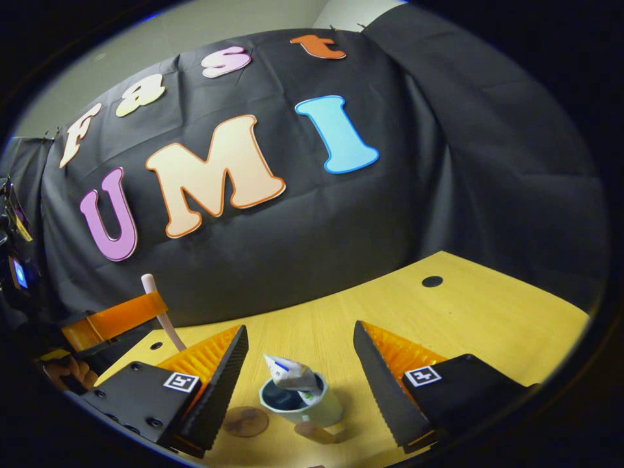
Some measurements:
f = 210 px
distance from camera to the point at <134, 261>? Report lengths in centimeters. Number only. 46.5
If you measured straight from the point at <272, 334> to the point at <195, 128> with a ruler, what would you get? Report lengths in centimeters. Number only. 66.4
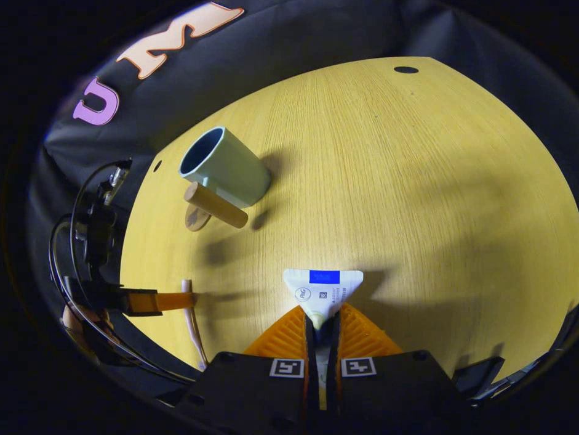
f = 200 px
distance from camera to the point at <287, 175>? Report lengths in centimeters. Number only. 25.1
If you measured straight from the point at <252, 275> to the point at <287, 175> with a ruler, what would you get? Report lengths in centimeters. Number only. 14.4
